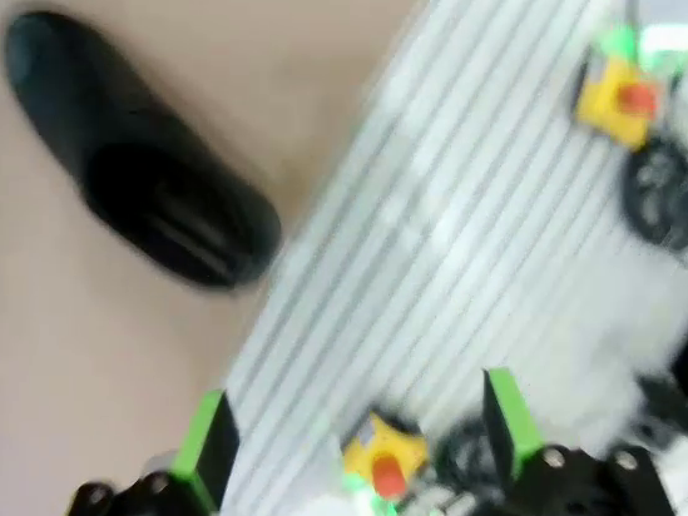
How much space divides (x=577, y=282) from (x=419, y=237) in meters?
0.225

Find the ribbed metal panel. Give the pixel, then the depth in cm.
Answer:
[449, 232], 49.5 cm

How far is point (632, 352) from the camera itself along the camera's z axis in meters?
0.572

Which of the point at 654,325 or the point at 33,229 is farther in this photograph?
the point at 654,325

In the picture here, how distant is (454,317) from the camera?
1.723 feet

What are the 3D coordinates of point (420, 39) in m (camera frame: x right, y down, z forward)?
(0.078, -0.227, 0.430)

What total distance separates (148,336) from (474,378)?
0.397 metres

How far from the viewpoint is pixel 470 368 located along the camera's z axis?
1.799 feet

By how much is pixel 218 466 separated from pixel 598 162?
53.3cm

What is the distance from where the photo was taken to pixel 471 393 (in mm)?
561

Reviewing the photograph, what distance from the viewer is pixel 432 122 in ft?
1.500

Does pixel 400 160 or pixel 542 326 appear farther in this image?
pixel 542 326

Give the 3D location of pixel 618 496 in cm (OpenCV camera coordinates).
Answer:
(6.1, 5.3, 7.9)

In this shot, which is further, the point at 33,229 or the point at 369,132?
the point at 369,132

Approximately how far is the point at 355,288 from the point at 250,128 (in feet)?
0.795

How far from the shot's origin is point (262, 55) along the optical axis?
0.299 m

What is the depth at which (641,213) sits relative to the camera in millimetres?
480

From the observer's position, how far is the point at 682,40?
14.27 inches
